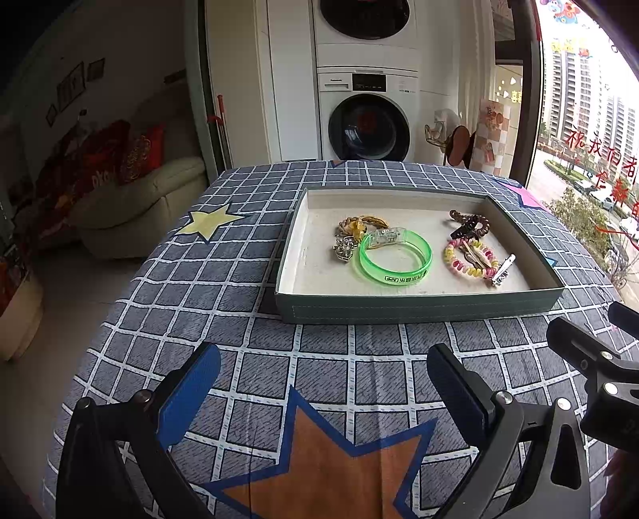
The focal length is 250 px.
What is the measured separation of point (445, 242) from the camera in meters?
0.275

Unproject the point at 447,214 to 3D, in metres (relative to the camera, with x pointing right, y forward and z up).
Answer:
(0.186, 0.328, 0.087)

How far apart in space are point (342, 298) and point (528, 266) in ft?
0.797

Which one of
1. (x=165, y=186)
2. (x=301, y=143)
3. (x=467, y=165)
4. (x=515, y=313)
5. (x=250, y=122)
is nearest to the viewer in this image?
(x=515, y=313)

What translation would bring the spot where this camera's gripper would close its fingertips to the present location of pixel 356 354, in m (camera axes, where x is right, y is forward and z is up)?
(0.026, 0.049, -0.027)

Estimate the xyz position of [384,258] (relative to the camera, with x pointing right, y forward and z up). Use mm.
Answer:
(66, 257, 16)

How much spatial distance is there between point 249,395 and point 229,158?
48.57 inches

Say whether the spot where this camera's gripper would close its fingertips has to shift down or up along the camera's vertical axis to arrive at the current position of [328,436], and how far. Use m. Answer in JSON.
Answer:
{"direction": "down", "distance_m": 0.071}

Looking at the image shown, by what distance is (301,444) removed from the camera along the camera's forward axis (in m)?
0.130

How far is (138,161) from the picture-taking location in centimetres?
113.0

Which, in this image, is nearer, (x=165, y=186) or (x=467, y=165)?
(x=165, y=186)

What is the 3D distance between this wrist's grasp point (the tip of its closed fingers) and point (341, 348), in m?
0.061

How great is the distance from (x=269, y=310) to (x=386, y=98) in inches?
51.40

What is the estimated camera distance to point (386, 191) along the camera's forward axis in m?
0.332

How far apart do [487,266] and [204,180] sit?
1.416 metres

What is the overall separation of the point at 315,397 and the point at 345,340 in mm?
53

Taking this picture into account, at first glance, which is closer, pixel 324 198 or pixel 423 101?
pixel 324 198

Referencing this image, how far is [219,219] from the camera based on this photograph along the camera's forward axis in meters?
0.360

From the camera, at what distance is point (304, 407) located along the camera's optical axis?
0.492ft

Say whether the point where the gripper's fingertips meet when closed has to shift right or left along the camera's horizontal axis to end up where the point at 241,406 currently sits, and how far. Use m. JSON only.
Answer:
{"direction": "left", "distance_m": 0.057}

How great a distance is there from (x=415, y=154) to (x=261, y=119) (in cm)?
94.5

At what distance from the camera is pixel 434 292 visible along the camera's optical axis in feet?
0.712

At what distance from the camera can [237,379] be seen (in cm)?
16.6

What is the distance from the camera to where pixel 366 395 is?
15.4 cm

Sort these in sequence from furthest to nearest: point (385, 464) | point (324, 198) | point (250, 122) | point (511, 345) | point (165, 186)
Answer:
1. point (250, 122)
2. point (165, 186)
3. point (324, 198)
4. point (511, 345)
5. point (385, 464)

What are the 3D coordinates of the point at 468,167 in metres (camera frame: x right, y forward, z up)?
(0.798, 1.083, 0.579)

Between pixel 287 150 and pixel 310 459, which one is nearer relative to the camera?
pixel 310 459
